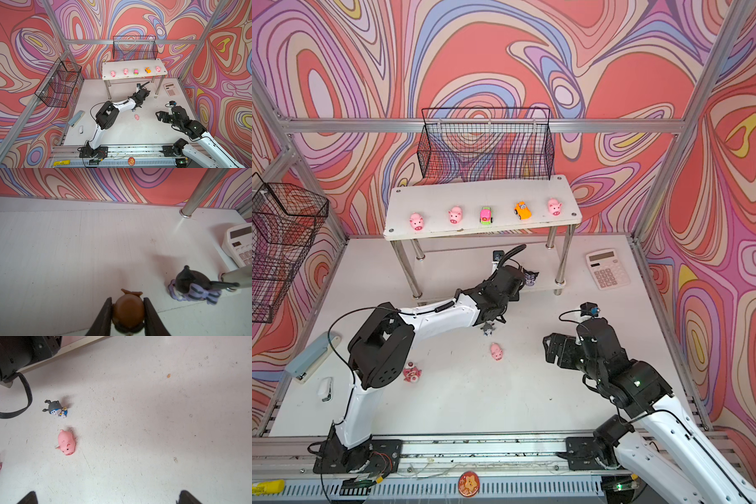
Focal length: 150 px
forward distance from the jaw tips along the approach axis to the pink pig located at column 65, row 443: 18 centimeters.
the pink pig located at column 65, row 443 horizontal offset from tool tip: Left 9 centimeters.
